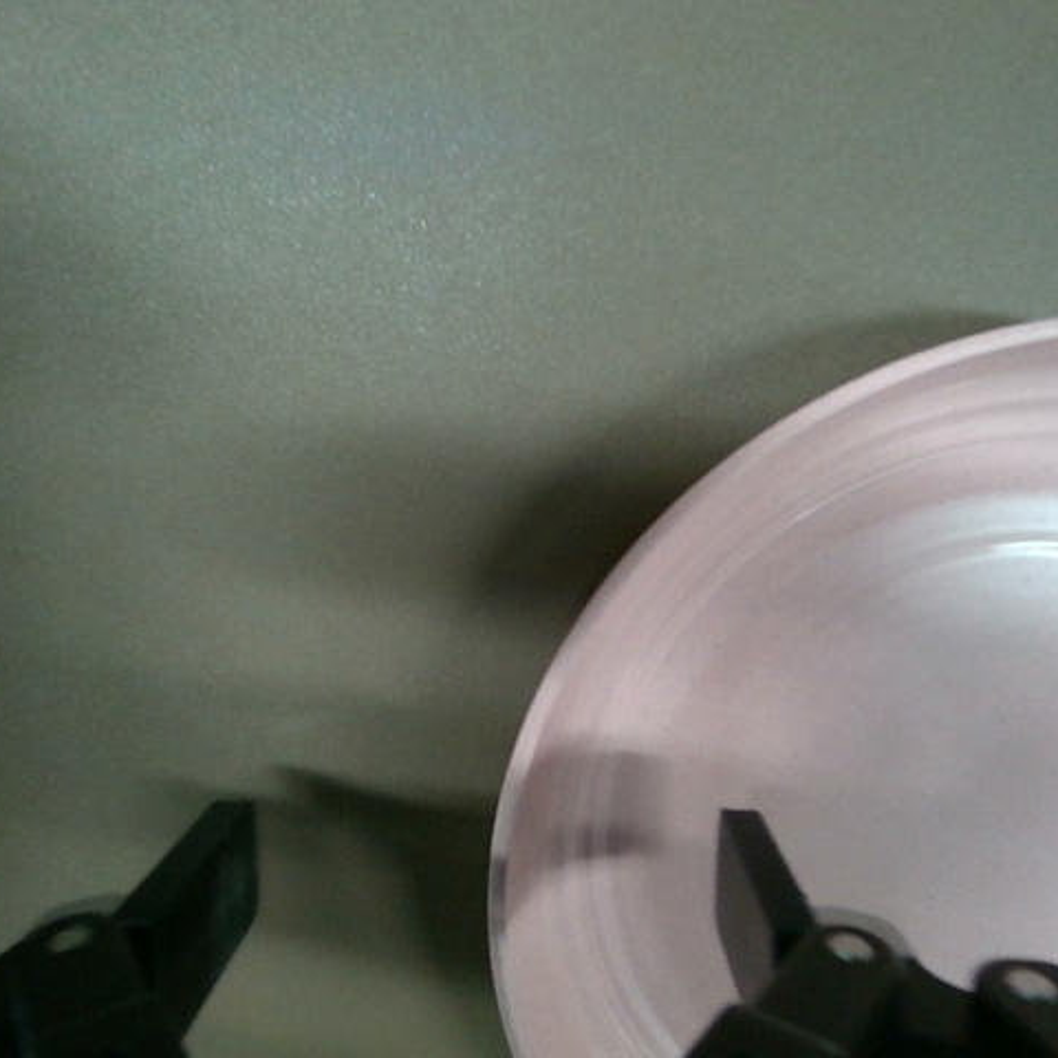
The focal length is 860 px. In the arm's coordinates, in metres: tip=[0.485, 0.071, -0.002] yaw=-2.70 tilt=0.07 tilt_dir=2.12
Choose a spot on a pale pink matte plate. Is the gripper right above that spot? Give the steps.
Pale pink matte plate: pixel (926, 633)
Spot straight below the gripper: (486, 861)
Gap right in the image ~ 0.083 m
Gap up in the image ~ 0.044 m
Image right, in the arm's axes = (cos(yaw), sin(yaw)) = (cos(-2.70), sin(-2.70)) = (-0.904, -0.427)
Image up, in the arm's axes = (-sin(yaw), cos(yaw)) = (0.427, -0.904)
Move = gap right * image right + gap up * image up = 0.083 * (-0.904, -0.427) + 0.044 * (0.427, -0.904) = (-0.056, -0.075) m
Goal = tip + move = (0.485, 0.071) + (-0.056, -0.075) = (0.429, -0.004) m
Distance to move = sqrt((-0.056)**2 + (-0.075)**2) = 0.094 m
Lined up (within 0.02 m)? 0.094 >= 0.02, so no
